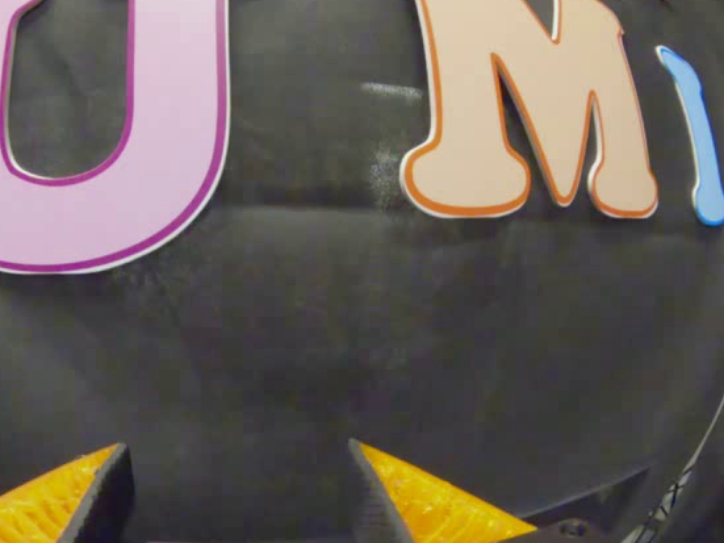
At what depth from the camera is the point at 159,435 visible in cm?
26.8

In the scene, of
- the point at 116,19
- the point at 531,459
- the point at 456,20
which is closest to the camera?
the point at 116,19

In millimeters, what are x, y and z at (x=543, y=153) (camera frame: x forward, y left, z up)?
(299, -144, 102)

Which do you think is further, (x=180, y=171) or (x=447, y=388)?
(x=447, y=388)

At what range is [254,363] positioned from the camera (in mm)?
277

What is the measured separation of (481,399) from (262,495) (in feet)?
0.657

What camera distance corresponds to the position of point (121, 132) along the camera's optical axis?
0.229 metres

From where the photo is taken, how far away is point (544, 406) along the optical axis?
0.361 m

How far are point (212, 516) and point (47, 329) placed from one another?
8.78 inches

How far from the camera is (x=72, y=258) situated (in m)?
0.233

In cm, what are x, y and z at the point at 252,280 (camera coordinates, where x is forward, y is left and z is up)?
(26.7, 6.9, -0.7)

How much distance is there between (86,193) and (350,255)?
0.178 meters

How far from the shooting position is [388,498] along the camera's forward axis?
0.105m

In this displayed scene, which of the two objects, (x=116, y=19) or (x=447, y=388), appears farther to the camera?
(x=447, y=388)

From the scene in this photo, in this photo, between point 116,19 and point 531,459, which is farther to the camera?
point 531,459

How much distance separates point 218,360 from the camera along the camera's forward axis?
27.1 centimetres

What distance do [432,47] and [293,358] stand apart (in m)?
0.264

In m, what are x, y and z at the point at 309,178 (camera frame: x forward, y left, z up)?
(0.263, 0.031, 0.067)

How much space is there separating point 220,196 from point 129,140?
7.3 centimetres

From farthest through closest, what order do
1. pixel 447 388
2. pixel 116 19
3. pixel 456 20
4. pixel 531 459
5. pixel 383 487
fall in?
1. pixel 531 459
2. pixel 447 388
3. pixel 456 20
4. pixel 116 19
5. pixel 383 487

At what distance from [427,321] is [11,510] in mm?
277

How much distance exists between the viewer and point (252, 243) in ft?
0.860

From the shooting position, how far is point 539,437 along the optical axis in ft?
1.207
